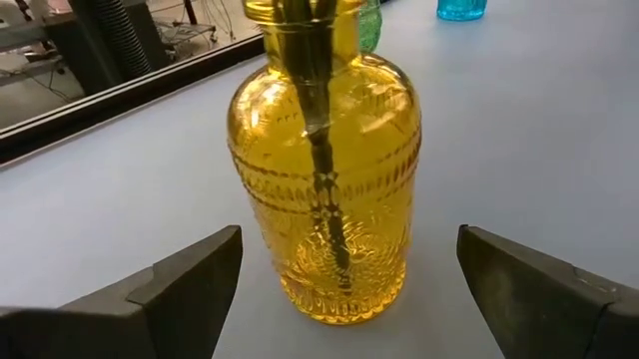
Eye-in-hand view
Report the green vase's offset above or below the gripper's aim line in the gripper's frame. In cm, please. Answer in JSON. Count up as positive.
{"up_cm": 9.0}
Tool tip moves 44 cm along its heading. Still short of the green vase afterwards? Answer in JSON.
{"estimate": false}
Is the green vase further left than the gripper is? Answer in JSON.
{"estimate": false}
